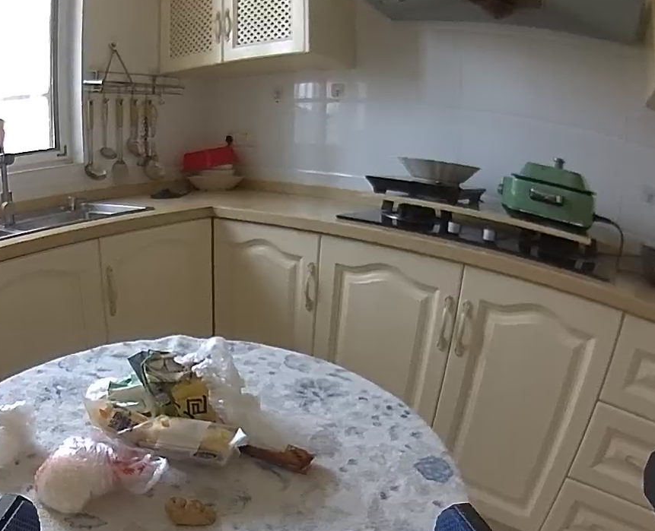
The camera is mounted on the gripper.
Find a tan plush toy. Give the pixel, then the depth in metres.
I don't see a tan plush toy.
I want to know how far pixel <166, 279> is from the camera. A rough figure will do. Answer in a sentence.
Pixel <166, 279> sits 1.3 m from the camera.
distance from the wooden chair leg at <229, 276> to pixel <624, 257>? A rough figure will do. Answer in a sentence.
There isn't a wooden chair leg in this view.
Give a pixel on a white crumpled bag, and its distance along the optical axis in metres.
<9, 434>, 0.4 m
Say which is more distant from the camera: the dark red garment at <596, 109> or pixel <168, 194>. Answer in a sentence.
No dark red garment in view, so I can't say.
